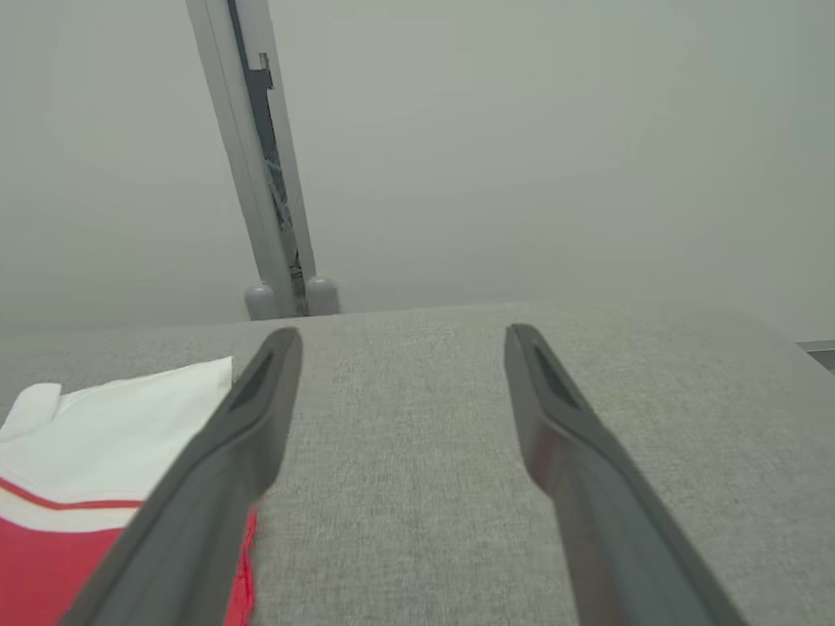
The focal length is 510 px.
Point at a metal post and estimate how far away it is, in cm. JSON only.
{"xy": [244, 114], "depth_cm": 53.5}
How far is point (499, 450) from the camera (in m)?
0.23
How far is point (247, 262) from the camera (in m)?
0.62
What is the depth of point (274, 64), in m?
0.51
